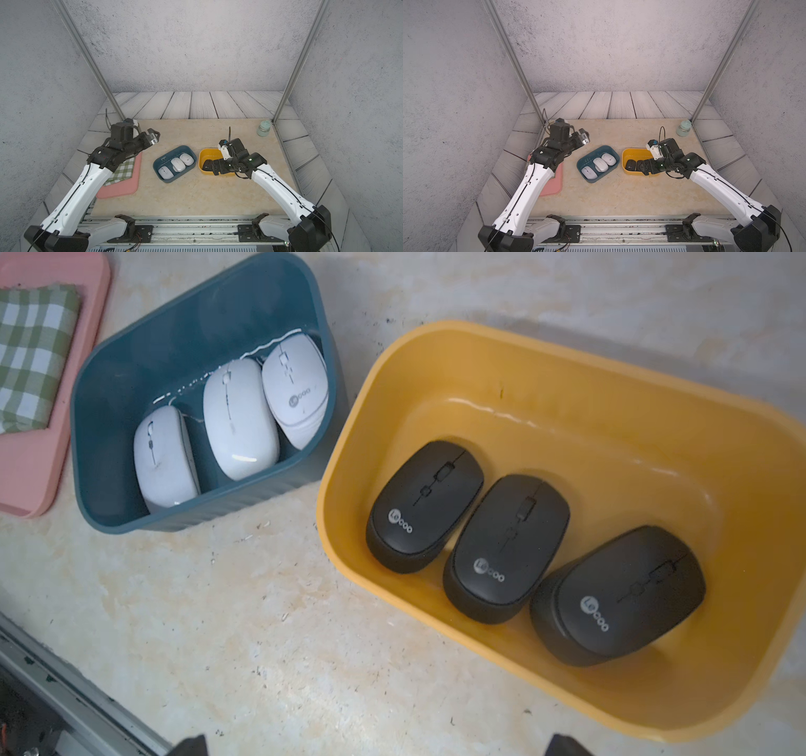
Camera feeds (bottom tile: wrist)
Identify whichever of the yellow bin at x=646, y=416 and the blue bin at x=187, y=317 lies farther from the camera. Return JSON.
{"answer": "blue bin"}
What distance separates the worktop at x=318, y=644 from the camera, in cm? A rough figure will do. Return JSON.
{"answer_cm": 27}
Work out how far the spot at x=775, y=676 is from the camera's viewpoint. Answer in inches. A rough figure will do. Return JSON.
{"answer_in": 8}
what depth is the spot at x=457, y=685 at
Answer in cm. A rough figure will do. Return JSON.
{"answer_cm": 24}
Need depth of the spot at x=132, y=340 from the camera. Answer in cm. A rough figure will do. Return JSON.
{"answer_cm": 30}
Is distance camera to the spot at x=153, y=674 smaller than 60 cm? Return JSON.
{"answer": true}
